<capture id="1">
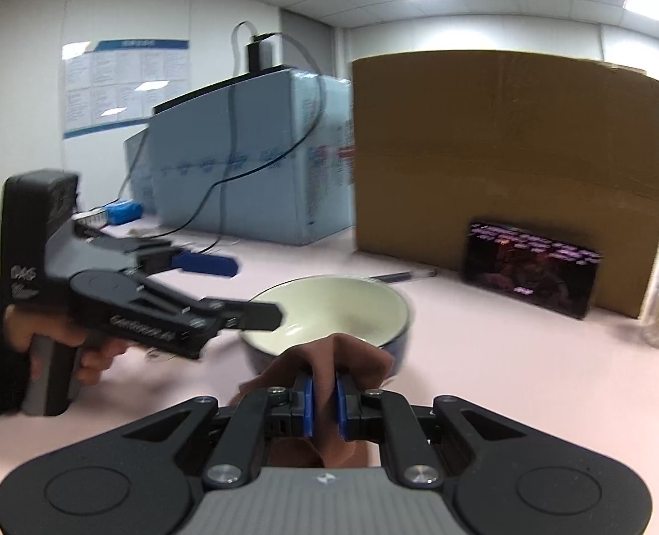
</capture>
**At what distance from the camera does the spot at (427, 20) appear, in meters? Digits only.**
3.220

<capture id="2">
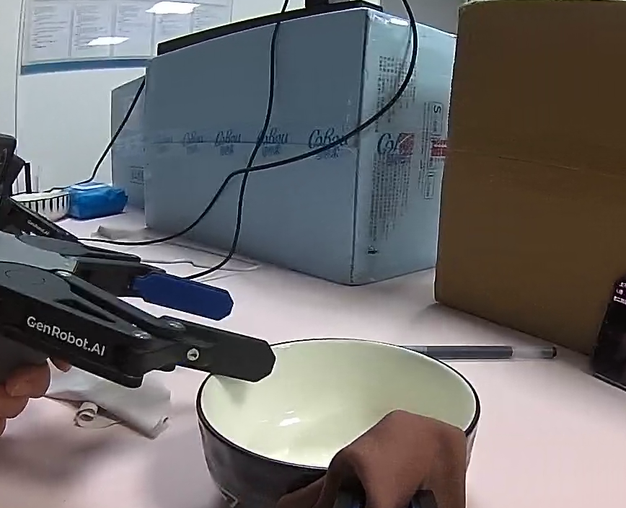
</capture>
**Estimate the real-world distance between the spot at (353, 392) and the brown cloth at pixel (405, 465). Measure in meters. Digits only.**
0.143

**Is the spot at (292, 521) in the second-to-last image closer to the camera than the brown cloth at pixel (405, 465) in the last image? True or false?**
True.

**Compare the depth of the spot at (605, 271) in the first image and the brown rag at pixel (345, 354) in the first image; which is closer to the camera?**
brown rag at pixel (345, 354) in the first image

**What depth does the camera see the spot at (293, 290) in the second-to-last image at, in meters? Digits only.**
0.254

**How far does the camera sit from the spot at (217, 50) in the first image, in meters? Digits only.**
2.555

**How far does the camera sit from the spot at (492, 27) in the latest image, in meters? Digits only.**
0.401

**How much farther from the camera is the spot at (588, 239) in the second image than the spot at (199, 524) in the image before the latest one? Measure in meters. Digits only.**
0.324

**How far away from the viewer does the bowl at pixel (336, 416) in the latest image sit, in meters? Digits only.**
0.255

